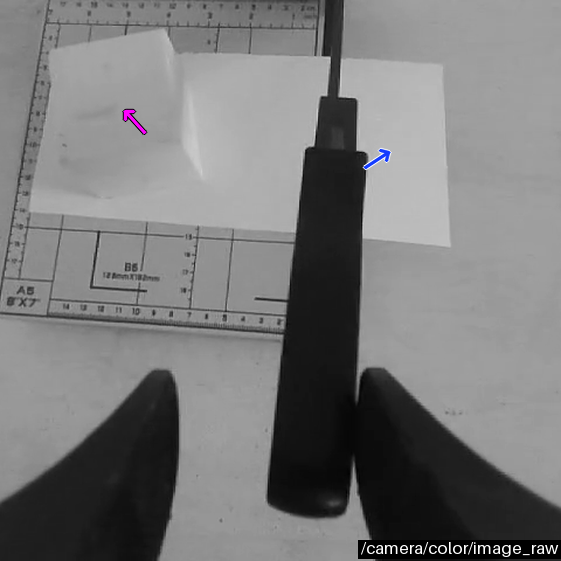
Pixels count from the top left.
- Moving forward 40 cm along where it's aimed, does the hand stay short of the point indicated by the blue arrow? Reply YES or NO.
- NO
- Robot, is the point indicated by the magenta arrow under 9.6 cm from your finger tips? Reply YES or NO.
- NO
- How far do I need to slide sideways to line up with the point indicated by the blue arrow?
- 7.3 cm to the right
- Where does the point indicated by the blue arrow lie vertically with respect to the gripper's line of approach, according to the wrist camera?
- 1.0 cm up
